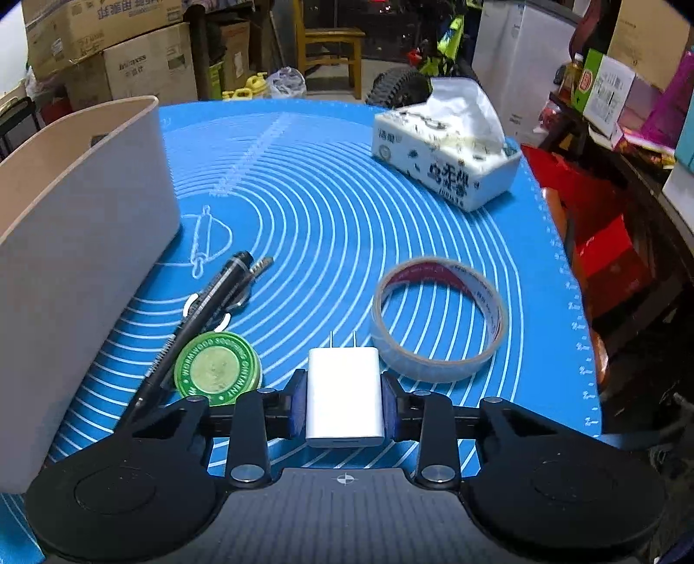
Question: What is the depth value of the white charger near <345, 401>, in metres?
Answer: 0.124 m

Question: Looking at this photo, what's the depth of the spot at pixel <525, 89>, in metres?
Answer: 0.901 m

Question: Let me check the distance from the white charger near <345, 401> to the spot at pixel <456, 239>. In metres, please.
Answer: 0.183 m

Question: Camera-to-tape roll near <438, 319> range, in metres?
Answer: 0.206 m

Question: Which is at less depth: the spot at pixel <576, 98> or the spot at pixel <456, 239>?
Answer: the spot at pixel <456, 239>

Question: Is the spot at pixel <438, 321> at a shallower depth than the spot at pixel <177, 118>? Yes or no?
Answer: yes

